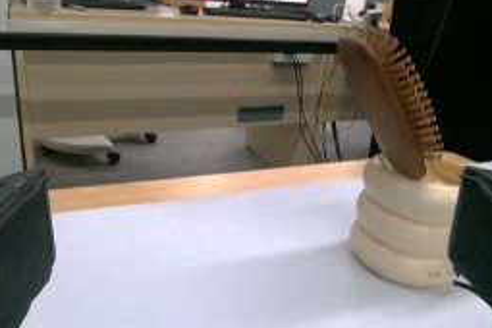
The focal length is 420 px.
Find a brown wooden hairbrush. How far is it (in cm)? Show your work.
Pixel: (384, 82)
Edge pixels: (364, 116), (423, 87)
Apparent size = √((423 - 364)² + (116 - 87)²) = 66 px
Actual size ≈ 4.9 cm
Distance from the camera = focal length × actual size / apparent size = 420 × 4.9 / 66 = 31.2 cm
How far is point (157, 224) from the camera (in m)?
0.439
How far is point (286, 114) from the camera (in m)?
1.750
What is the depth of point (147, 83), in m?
1.501
